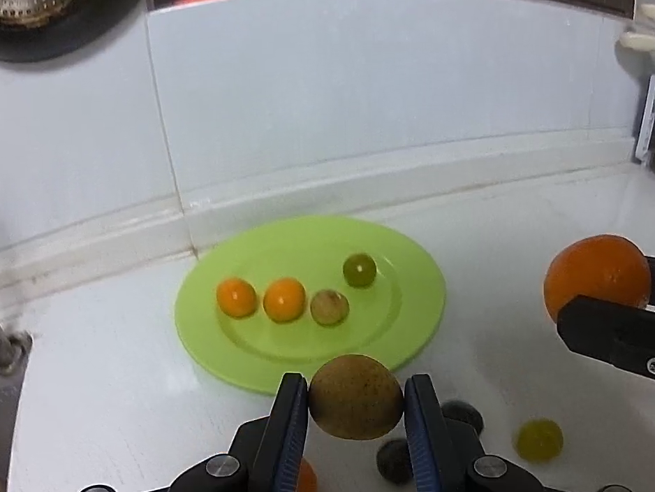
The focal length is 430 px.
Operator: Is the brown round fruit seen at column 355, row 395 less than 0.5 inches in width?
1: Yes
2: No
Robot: 2: No
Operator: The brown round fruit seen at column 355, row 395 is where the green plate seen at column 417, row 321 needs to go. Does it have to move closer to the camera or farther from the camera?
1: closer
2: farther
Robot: 1: closer
